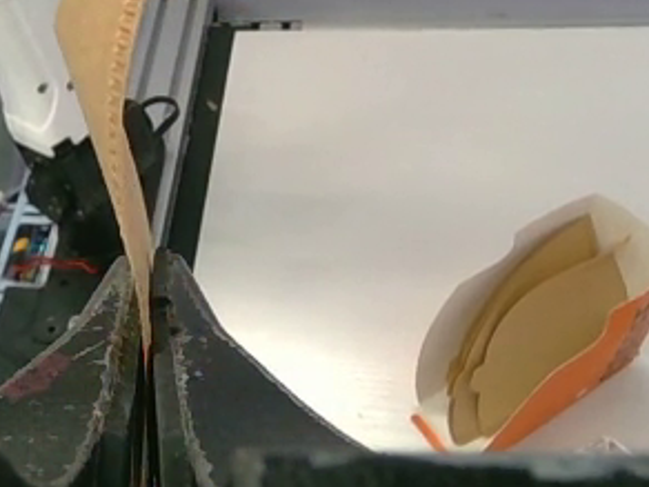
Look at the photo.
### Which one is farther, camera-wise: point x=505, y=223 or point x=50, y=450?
Point x=505, y=223.

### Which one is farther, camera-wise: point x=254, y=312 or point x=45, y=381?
Point x=254, y=312.

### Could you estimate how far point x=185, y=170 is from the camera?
Roughly 28.2 inches.

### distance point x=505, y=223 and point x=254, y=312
Roughly 7.8 inches.

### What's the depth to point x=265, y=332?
Roughly 24.8 inches.

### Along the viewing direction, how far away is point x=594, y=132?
Roughly 28.5 inches.

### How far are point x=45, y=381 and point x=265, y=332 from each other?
Roughly 21.4 inches.

